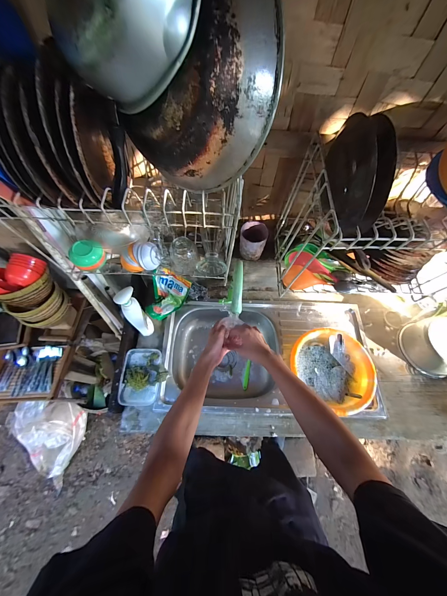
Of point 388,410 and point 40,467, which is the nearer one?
point 388,410

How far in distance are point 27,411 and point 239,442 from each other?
1.263 meters

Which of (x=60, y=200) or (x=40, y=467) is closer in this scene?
(x=60, y=200)

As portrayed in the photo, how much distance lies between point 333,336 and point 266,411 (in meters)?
0.334

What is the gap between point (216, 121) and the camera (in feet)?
0.893

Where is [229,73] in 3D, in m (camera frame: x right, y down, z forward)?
(0.006, -0.247, 0.243)

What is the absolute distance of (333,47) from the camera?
36.2 centimetres

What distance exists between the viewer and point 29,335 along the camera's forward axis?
1.004 meters

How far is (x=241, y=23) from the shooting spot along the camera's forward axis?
0.225m

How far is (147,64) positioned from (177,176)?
139mm

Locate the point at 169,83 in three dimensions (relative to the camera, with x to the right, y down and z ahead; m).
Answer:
(-0.062, -0.243, 0.249)

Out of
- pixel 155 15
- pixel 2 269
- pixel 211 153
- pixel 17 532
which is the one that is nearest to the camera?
pixel 155 15

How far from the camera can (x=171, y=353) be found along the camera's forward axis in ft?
2.605

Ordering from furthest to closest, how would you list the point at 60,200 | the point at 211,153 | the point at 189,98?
the point at 60,200 → the point at 211,153 → the point at 189,98

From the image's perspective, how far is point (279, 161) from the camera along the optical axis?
0.538 metres

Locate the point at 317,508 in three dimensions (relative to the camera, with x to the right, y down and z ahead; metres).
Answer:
(0.526, 1.180, 1.236)

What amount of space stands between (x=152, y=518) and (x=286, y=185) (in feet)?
2.333

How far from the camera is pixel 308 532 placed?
0.411m

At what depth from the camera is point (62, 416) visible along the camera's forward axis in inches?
51.02

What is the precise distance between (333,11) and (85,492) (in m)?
2.097

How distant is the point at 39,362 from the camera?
96.5cm

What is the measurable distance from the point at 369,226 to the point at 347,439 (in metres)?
0.363

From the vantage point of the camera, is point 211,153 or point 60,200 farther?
point 60,200
